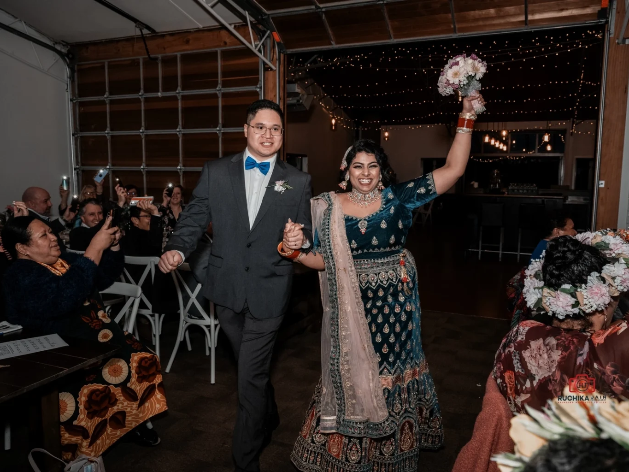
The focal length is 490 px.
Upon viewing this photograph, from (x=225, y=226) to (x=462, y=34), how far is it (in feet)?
14.7

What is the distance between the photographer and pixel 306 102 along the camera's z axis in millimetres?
8766

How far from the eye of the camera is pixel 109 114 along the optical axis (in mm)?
7511

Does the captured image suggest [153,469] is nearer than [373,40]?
Yes

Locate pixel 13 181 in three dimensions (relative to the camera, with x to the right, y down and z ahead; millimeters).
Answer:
(-4130, -749, 6662)

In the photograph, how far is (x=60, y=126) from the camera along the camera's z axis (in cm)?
752

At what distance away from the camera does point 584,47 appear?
744cm

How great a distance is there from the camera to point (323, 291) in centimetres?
240

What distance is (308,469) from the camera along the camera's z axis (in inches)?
91.6

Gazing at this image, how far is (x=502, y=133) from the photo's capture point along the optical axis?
1467cm

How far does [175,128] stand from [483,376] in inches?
218

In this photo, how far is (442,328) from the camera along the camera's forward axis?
4.71 m

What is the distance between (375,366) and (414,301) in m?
0.39

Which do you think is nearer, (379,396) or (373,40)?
(379,396)

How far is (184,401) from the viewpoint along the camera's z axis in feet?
10.3

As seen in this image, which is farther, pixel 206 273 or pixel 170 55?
pixel 170 55

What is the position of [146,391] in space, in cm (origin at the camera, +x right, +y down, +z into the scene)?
(-87, 81, 253)

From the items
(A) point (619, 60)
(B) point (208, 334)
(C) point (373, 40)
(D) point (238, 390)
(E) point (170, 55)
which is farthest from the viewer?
(E) point (170, 55)

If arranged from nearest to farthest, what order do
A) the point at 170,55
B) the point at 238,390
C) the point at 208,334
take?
the point at 238,390 < the point at 208,334 < the point at 170,55

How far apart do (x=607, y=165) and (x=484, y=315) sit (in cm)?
205

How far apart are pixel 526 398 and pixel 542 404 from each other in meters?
0.04

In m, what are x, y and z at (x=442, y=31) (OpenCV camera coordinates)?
(1.47, -2.35, 5.57)

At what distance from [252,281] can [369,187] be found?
2.40 feet
